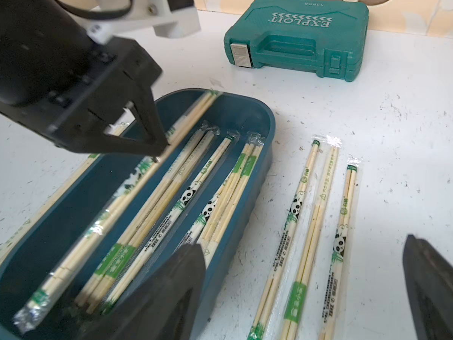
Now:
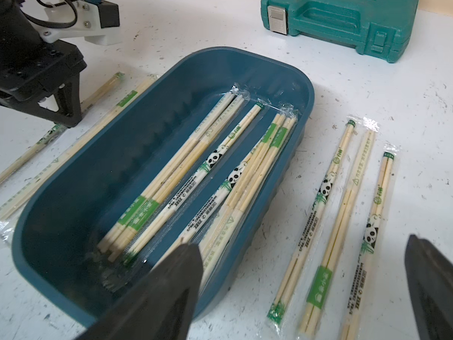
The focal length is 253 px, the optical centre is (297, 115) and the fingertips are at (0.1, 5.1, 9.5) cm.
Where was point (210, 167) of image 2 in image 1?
[184, 205]
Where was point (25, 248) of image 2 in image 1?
out of view
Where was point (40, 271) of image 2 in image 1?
[17, 333]
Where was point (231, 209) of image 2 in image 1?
[206, 242]
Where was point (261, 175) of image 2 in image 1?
[234, 204]
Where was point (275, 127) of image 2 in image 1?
[245, 157]
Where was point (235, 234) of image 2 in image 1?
[212, 265]
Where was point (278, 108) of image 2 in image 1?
[246, 138]
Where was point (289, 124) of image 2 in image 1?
[258, 152]
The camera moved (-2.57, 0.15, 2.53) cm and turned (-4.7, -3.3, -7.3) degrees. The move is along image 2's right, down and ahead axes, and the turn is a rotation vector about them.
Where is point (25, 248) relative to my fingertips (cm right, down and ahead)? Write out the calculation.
In image 1: out of view, so can't triangulate
Depth ≈ 17.5 cm
Right of the camera ≈ -18.9 cm
Down from the camera ≈ 8.6 cm
Offset = (right, down, depth) - fingertips = (-18.9, 8.6, 17.5) - (0.1, 5.1, 9.5) = (-19.0, 3.5, 8.0) cm
Between the fingers? no
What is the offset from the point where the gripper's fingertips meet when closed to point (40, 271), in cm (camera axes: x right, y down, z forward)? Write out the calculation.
In image 1: (17, 333)
Lens distortion: small, but non-square pixels can throw off triangulation
Depth ≈ 17.0 cm
Right of the camera ≈ -17.3 cm
Down from the camera ≈ 9.8 cm
Offset = (right, down, depth) - fingertips = (-17.3, 9.8, 17.0) - (0.1, 5.1, 9.5) = (-17.4, 4.7, 7.5) cm
Between the fingers? no
